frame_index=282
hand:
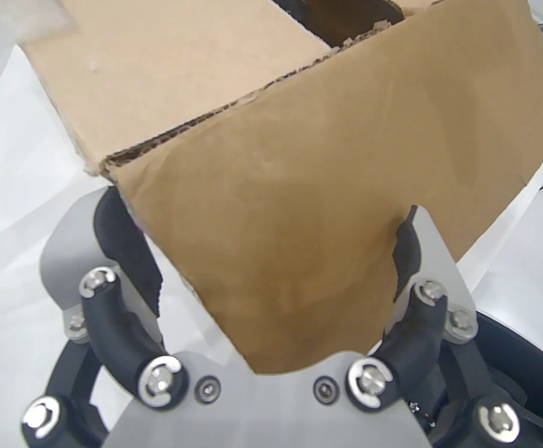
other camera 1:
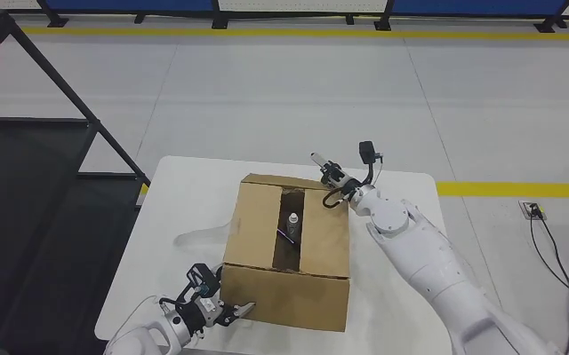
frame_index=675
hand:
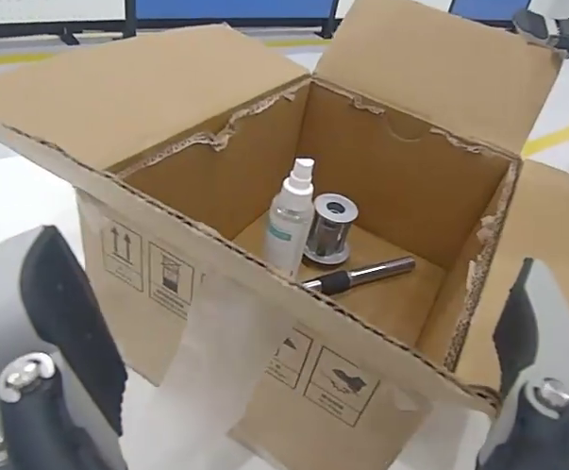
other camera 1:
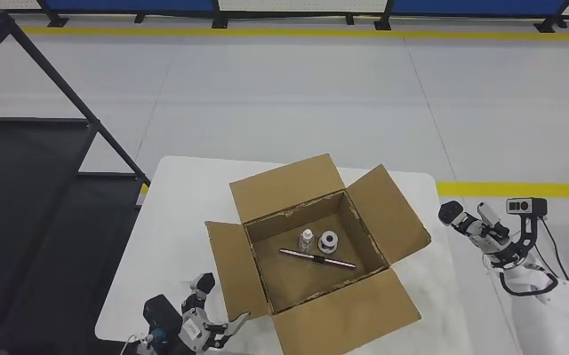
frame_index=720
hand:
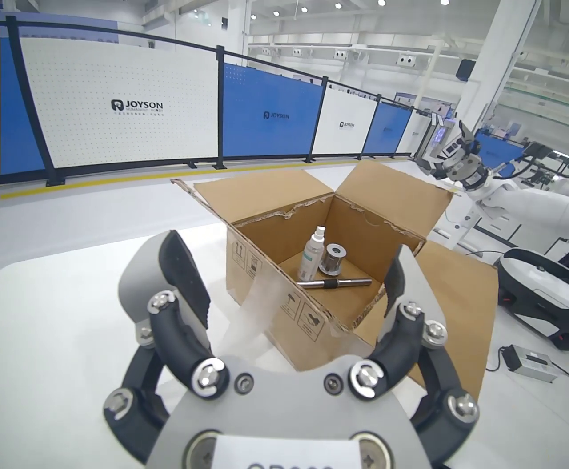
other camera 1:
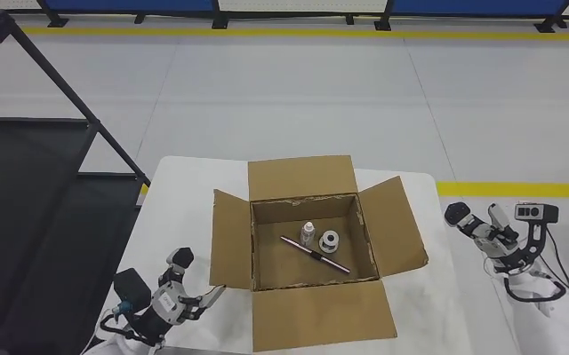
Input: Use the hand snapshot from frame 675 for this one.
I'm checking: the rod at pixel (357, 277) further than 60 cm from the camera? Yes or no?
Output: no
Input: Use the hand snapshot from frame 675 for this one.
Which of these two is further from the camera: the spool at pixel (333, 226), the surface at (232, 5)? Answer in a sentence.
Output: I'd go with the surface at (232, 5).
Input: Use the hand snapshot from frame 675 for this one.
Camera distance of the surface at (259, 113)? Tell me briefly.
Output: About 42.3 cm from the camera.
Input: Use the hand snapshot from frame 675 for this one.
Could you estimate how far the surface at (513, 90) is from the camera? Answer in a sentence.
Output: It's 44.9 cm away.
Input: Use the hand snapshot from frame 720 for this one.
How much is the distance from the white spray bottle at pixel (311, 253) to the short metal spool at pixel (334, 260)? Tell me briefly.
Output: Just about 6.9 cm.
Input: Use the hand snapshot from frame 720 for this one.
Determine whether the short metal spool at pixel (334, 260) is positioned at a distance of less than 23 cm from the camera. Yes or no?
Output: no
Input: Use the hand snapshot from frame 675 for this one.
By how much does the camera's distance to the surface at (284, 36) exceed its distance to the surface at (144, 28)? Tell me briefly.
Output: Roughly 54.9 cm.
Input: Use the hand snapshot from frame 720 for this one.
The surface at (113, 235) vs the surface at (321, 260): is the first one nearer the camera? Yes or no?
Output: no
